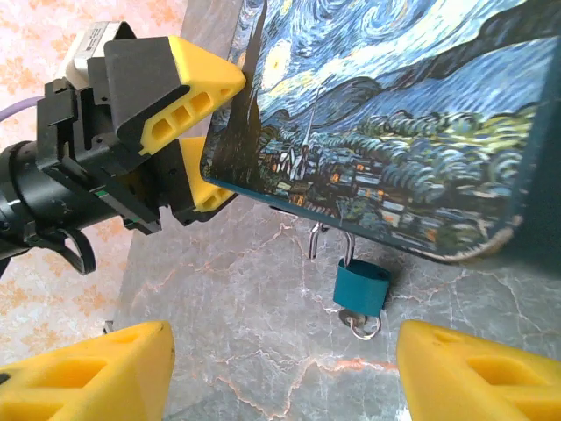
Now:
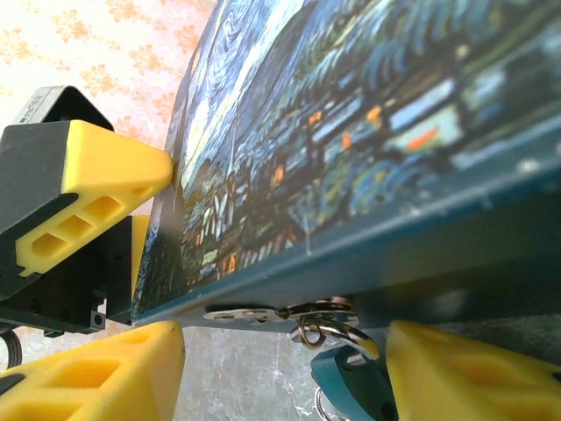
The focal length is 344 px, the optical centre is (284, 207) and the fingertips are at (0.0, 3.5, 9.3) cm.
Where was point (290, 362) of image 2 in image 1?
[316, 279]
